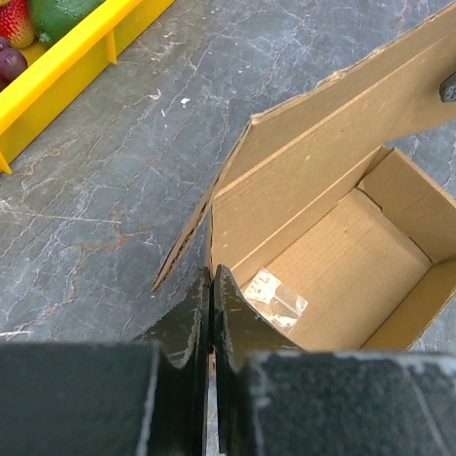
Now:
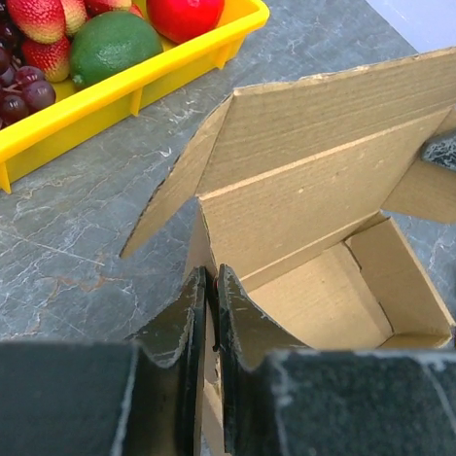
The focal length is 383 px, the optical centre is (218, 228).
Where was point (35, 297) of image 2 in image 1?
[63, 267]
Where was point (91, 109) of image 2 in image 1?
[66, 66]
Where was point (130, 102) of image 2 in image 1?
[105, 50]
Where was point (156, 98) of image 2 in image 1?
[131, 39]
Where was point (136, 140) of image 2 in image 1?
[122, 89]
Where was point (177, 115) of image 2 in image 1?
[158, 52]
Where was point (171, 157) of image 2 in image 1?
[162, 100]
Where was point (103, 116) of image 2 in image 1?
[81, 71]
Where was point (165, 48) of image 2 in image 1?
out of view
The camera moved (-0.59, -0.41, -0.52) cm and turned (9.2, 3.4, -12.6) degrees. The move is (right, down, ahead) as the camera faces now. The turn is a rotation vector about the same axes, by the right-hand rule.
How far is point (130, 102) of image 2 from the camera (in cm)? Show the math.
Same point in image 1: (105, 50)
Lens distortion: small
Without the rotation = (105, 50) rotated by (-9.2, -3.4, 12.6) degrees = (121, 96)
Shift in x = 121 - 130 = -9 px, too small to triangulate
Depth by eye: about 31.4 cm
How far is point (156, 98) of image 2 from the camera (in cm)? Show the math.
Same point in image 1: (131, 39)
Lens distortion: small
Without the rotation = (131, 39) rotated by (-9.2, -3.4, 12.6) degrees = (148, 93)
Shift in x = 148 - 156 = -8 px, too small to triangulate
Depth by eye: about 35.1 cm
